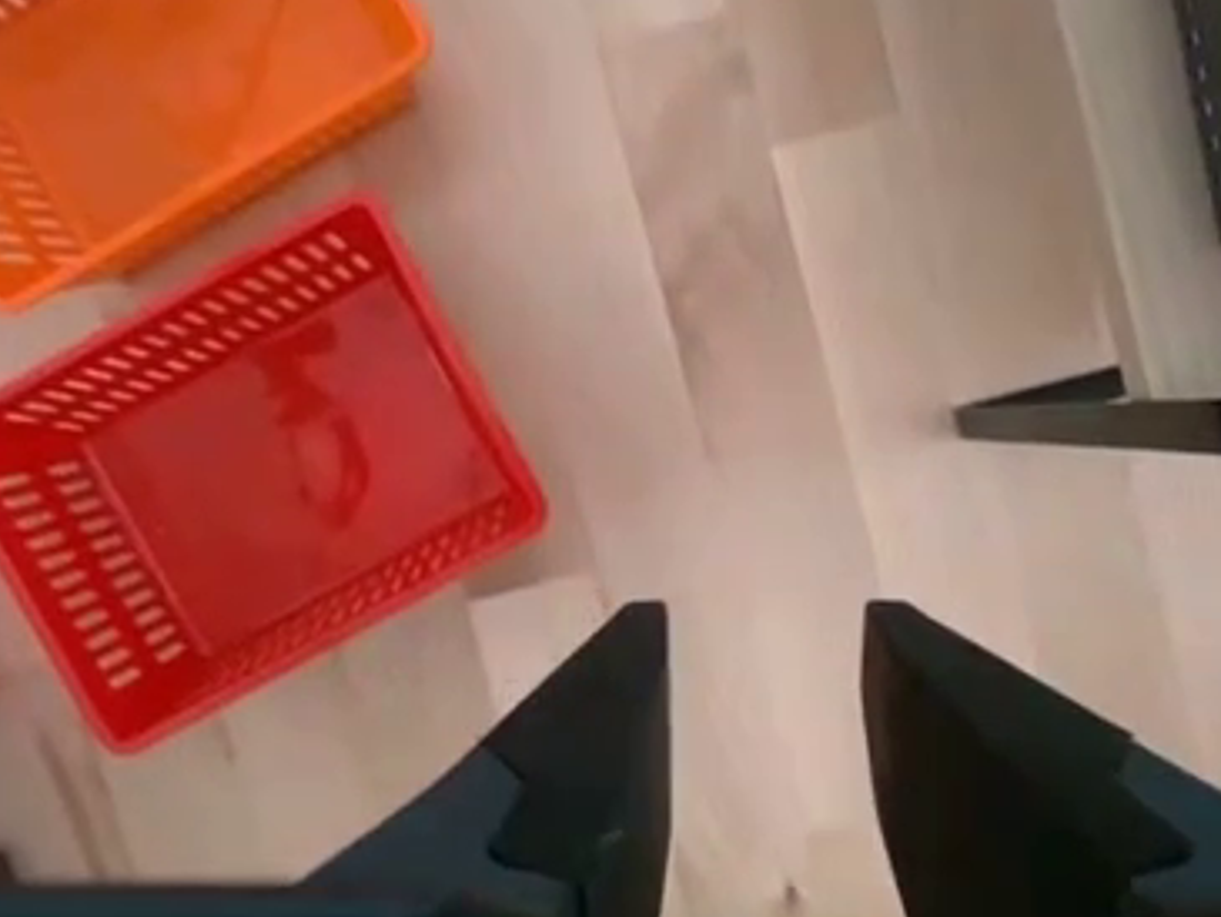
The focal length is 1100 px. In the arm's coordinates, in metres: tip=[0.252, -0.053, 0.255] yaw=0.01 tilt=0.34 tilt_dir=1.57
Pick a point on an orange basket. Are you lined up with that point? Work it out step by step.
Orange basket: pixel (125, 35)
Where the gripper would land: (680, 514)
Offset right in the picture ≈ -0.183 m
Offset up in the picture ≈ 0.157 m
Picture right, in the arm's axes = (cos(yaw), sin(yaw)) = (cos(0.01), sin(0.01)) = (1.000, 0.010)
Picture up, in the arm's axes = (-sin(yaw), cos(yaw)) = (-0.010, 1.000)
Move = offset right × picture right + offset up × picture up = -0.183 × (1.000, 0.010) + 0.157 × (-0.010, 1.000) = (-0.185, 0.155) m
New position = tip + move = (0.252, -0.053) + (-0.185, 0.155) = (0.067, 0.102) m
Length of the move = √((-0.185)² + 0.155²) = 0.241 m
Lined up (within 0.02 m)? 0.241 ≥ 0.02, so no
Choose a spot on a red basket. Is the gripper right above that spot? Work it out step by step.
Red basket: pixel (242, 473)
Where the gripper would land: (680, 514)
Offset right in the picture ≈ -0.149 m
Offset up in the picture ≈ 0.013 m
Picture right, in the arm's axes = (cos(yaw), sin(yaw)) = (cos(0.01), sin(0.01)) = (1.000, 0.010)
Picture up, in the arm's axes = (-sin(yaw), cos(yaw)) = (-0.010, 1.000)
Move = offset right × picture right + offset up × picture up = -0.149 × (1.000, 0.010) + 0.013 × (-0.010, 1.000) = (-0.149, 0.012) m
New position = tip + move = (0.252, -0.053) + (-0.149, 0.012) = (0.103, -0.041) m
Length of the move = √((-0.149)² + 0.012²) = 0.149 m
Lined up (within 0.02 m)? 0.149 ≥ 0.02, so no
